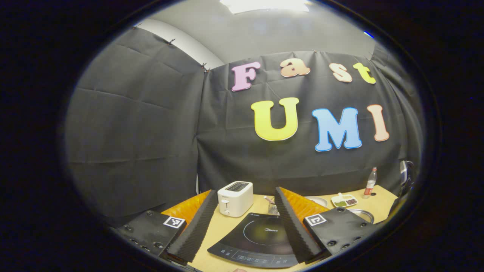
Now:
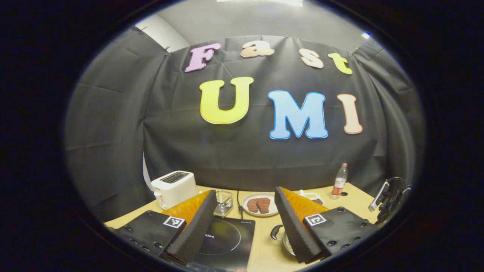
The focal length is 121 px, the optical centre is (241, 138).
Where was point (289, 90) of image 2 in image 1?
[328, 108]
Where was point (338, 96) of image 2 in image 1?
[367, 107]
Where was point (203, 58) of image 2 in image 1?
[247, 77]
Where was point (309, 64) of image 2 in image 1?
[340, 79]
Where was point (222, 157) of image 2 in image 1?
[276, 168]
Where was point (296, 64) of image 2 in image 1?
[330, 80]
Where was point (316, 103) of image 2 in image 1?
[351, 117]
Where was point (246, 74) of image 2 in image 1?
[290, 94]
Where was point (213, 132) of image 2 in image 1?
[267, 147]
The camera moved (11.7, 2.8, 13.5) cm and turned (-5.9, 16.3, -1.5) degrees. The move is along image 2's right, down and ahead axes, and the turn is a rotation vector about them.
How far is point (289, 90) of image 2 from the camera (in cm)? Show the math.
In image 1: (328, 108)
Lens distortion: too large to triangulate
Estimated depth ≈ 67.6 cm
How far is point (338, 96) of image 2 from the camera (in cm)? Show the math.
In image 1: (367, 107)
Lens distortion: too large to triangulate
Estimated depth ≈ 61.8 cm
